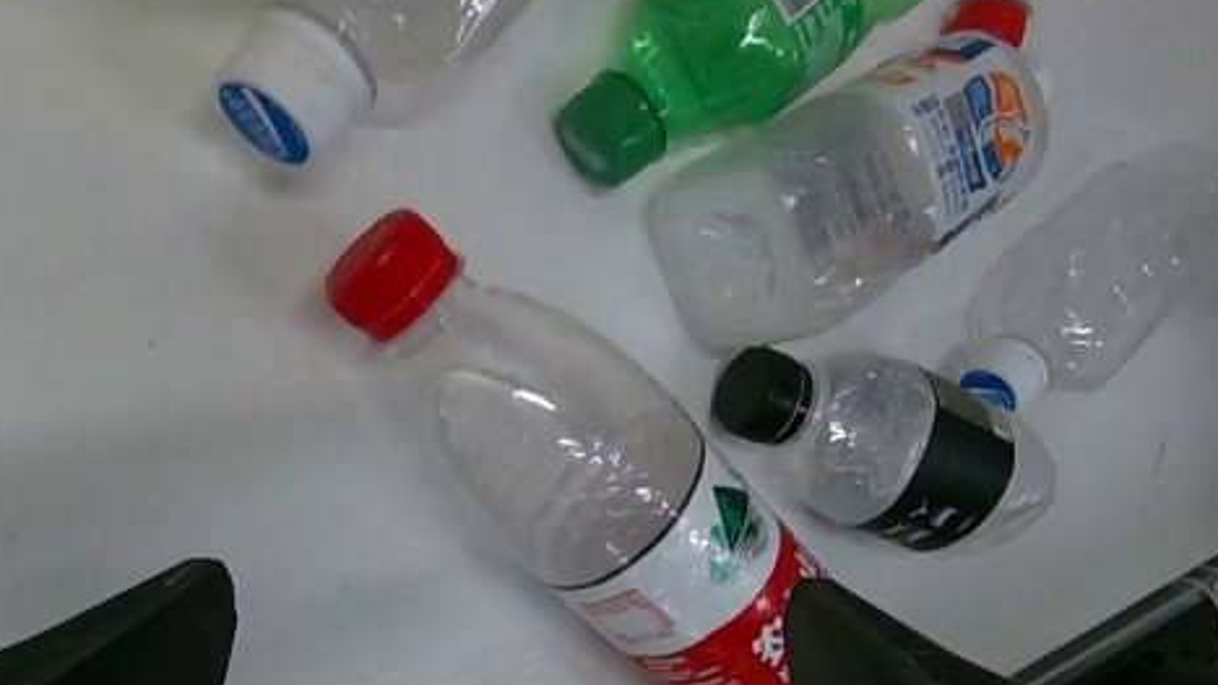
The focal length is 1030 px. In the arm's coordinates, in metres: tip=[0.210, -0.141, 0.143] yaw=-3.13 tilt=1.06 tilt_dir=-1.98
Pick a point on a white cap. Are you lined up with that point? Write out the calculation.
White cap: at (292, 87)
Where the gripper would land, going straight down: (202, 553)
Error right in the picture ≈ 0.003 m
Error up in the picture ≈ 0.106 m
Picture right, in the arm's axes = (cos(yaw), sin(yaw)) = (cos(-3.13), sin(-3.13)) = (-1.000, -0.012)
Picture up, in the arm's axes = (-sin(yaw), cos(yaw)) = (0.012, -1.000)
Move = error right × picture right + error up × picture up = 0.003 × (-1.000, -0.012) + 0.106 × (0.012, -1.000) = (-0.002, -0.106) m
Goal = tip + move = (0.210, -0.141) + (-0.002, -0.106) = (0.208, -0.247) m
Length of the move = √((-0.002)² + (-0.106)²) = 0.106 m
Lined up (within 0.02 m)? 0.106 ≥ 0.02, so no
